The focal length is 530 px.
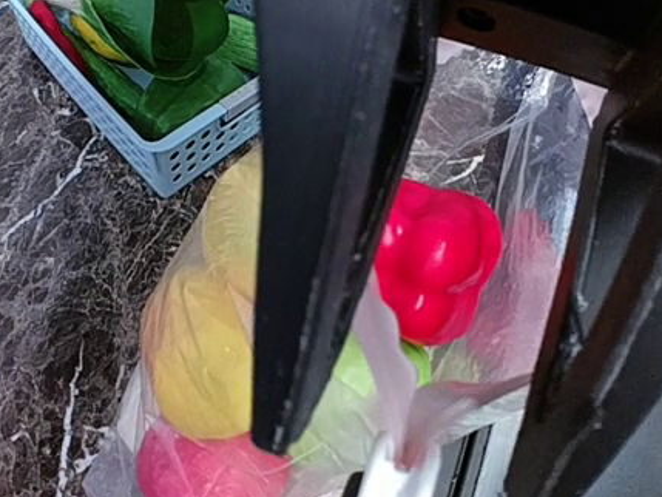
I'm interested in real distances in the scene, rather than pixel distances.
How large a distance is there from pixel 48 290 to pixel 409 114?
36.8 centimetres

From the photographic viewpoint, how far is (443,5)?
8.8 cm

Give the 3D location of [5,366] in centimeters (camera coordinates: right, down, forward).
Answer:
(-24.1, 9.0, 33.6)

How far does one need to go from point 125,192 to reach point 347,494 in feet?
1.251

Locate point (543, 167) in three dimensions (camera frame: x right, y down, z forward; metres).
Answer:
(0.204, -0.076, 0.476)

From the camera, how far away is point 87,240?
1.279ft

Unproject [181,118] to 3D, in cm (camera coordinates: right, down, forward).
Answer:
(-10.9, -9.3, 36.5)

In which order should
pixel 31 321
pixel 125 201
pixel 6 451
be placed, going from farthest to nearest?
pixel 125 201 > pixel 31 321 > pixel 6 451

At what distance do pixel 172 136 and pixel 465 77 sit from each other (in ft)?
1.062

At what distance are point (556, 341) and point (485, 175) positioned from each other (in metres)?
0.423

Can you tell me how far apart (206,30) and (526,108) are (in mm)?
335

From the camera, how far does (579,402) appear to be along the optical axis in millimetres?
50

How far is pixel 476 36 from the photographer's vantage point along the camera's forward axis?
0.095 metres

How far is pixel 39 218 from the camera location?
39.0 centimetres

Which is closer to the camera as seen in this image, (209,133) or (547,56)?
(547,56)

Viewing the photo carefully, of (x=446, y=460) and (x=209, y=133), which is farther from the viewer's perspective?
(x=209, y=133)

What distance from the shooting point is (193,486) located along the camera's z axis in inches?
8.32

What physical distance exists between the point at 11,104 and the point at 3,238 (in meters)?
0.145

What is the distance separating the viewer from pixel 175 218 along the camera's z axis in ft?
1.344

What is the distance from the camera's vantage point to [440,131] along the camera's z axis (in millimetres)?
483

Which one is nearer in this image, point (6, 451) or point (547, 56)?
point (547, 56)

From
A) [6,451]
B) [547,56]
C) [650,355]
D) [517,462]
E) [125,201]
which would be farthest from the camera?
[125,201]

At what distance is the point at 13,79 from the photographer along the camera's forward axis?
446 mm
